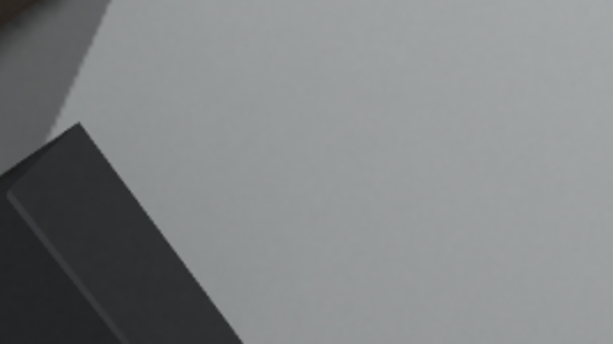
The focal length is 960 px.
**Would you say pixel (198, 317) or pixel (122, 331) is farther from the camera?**
pixel (198, 317)

**What's the camera depth reading for pixel (127, 331) in cm?**
15.8

**Quick one: depth of pixel (205, 198) in cm?**
20.6

**What's the range from the camera to pixel (288, 63) in cm?**
19.9

**what depth is pixel (579, 271) at
Report lengths in cm.**
21.2

**How much distance separates the camera from pixel (405, 177) in cm?**
20.6

